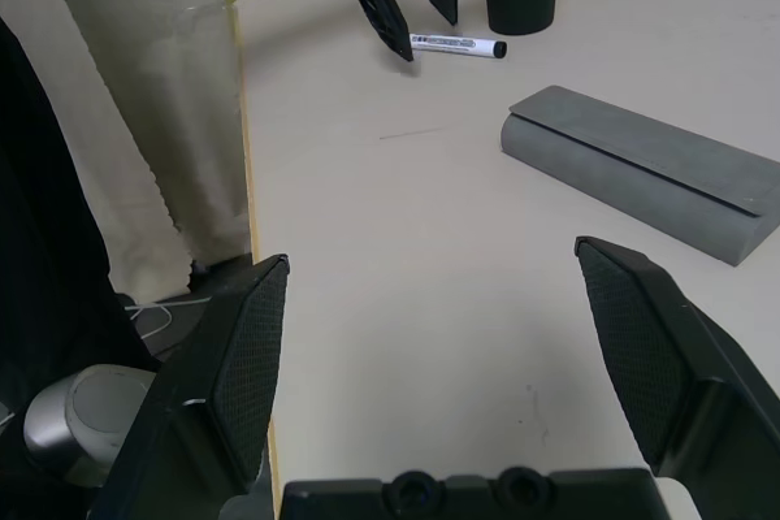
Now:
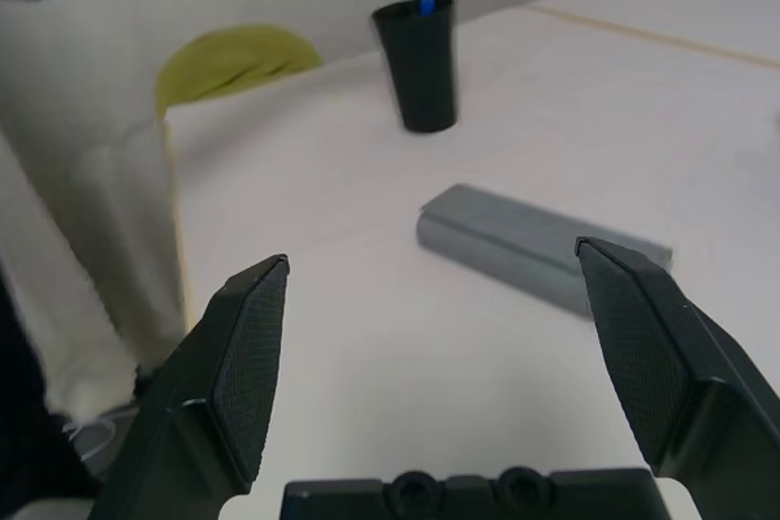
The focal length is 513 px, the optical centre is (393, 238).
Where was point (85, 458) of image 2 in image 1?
[144, 337]
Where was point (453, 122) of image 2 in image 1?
[548, 24]
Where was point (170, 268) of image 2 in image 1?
[230, 169]
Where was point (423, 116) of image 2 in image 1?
[514, 17]
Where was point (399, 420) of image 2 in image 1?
[468, 329]
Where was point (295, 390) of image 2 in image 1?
[358, 286]
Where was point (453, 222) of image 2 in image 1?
[545, 127]
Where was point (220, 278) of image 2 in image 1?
[284, 167]
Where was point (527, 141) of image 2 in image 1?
[633, 50]
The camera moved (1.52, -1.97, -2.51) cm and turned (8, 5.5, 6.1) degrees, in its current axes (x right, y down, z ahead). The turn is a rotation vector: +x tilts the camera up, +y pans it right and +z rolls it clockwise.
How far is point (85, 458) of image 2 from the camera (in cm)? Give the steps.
Same point in image 1: (144, 337)
Lens distortion: small
With the camera's turn undone = (144, 337) rotated by (-8, -5.5, -6.1) degrees = (85, 453)
Parallax in y = 453 - 458 = -5 px, too small to triangulate
Estimated depth ≈ 112.2 cm
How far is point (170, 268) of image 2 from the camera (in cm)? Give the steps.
Same point in image 1: (230, 169)
Lens distortion: small
With the camera's turn undone = (230, 169) rotated by (-8, -5.5, -6.1) degrees = (172, 261)
Parallax in y = 261 - 268 = -7 px, too small to triangulate
Estimated depth ≈ 120.1 cm
